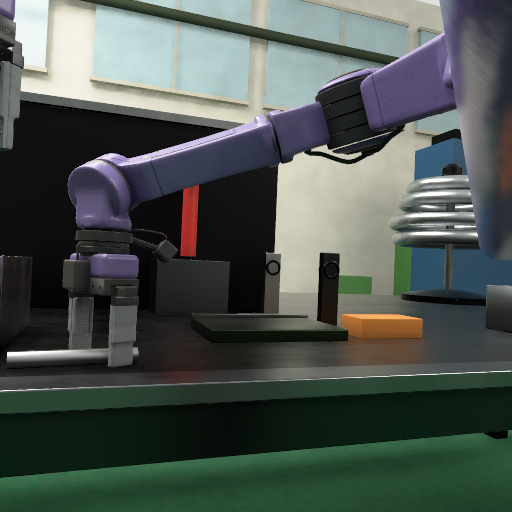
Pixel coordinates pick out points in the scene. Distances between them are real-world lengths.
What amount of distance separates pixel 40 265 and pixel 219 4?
170.57 inches

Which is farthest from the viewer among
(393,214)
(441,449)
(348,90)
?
(393,214)

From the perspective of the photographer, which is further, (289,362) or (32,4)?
(32,4)

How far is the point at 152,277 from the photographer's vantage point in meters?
1.188

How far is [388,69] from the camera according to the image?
0.460m

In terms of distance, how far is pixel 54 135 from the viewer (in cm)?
119.7

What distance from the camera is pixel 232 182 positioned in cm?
135.0

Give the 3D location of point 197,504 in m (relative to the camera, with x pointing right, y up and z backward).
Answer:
(-0.231, -0.983, -1.840)

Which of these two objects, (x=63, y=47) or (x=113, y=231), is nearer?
(x=113, y=231)

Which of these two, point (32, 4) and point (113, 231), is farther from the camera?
point (32, 4)

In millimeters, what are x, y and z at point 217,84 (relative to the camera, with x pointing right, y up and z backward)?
(-386, 1721, -4666)

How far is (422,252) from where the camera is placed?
4203 mm

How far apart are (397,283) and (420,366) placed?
432.0cm

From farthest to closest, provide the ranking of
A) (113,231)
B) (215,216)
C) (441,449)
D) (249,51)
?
(249,51)
(441,449)
(215,216)
(113,231)

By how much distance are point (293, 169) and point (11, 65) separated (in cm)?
470.8

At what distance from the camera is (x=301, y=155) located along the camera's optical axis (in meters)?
5.035

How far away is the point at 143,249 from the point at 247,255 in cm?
29.8

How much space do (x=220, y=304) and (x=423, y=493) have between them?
58.63 inches

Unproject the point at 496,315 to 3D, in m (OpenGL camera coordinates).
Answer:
(0.586, -0.145, -1.132)

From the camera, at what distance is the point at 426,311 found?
162.0 cm

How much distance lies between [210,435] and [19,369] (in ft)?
0.807

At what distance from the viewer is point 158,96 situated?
178.95 inches

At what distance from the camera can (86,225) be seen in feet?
1.892
